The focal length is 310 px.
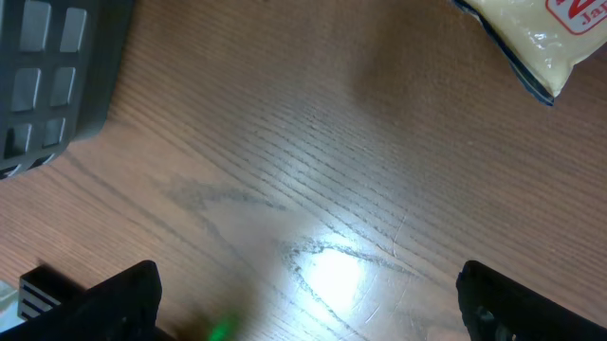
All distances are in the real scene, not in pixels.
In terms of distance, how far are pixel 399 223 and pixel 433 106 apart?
0.080 m

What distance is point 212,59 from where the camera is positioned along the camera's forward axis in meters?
0.212

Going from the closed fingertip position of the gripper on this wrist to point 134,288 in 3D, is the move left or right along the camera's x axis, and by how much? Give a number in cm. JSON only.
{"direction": "left", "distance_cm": 4.6}

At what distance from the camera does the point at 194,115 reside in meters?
0.228

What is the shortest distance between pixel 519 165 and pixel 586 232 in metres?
0.058

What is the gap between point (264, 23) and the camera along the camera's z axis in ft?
0.646

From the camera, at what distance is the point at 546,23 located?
0.128 metres

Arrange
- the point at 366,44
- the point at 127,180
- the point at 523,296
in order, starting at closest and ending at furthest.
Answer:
1. the point at 523,296
2. the point at 366,44
3. the point at 127,180

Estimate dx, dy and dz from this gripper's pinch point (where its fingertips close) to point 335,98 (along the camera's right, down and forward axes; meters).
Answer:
(0.020, -0.081, 0.103)

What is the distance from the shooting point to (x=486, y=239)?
0.199 metres

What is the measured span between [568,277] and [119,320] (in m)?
0.244

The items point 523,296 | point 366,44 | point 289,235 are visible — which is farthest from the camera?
point 289,235

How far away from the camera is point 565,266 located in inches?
7.52

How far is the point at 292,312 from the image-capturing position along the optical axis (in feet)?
0.837

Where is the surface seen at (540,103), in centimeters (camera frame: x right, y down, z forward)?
(13.2, -3.8, 17.1)

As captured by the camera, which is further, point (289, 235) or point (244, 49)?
point (289, 235)

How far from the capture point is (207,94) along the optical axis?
0.221 metres

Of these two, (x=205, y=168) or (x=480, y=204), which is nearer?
(x=480, y=204)

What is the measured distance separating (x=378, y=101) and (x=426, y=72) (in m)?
0.032

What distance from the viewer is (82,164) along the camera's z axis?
269 millimetres

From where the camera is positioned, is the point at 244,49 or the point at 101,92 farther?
the point at 101,92

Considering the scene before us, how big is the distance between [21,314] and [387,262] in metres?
0.385

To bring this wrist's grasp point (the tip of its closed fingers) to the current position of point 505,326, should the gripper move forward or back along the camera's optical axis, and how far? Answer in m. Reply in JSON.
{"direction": "back", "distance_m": 0.026}

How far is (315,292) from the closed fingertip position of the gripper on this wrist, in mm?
162

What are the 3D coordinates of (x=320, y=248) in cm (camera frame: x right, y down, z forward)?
(1.1, 5.8, 23.2)

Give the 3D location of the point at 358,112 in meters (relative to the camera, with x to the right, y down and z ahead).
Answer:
(0.034, -0.038, 0.197)

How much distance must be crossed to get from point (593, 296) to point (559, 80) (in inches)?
5.78
